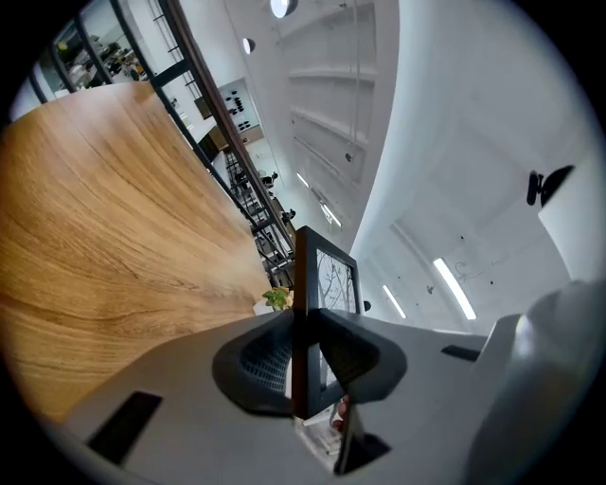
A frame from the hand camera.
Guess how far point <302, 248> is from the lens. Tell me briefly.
The picture puts point <302, 248> at a depth of 11.5 cm.
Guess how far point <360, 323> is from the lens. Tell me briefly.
The picture puts point <360, 323> at a depth of 7.4 cm.
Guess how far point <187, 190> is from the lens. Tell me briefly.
The picture puts point <187, 190> at a depth of 36.2 cm.
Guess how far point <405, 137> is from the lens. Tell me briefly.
The picture puts point <405, 137> at a depth of 107.9 cm.
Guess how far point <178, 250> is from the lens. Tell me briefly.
The picture puts point <178, 250> at a depth of 24.5 cm.
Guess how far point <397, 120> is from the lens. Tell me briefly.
The picture puts point <397, 120> at a depth of 87.9 cm.
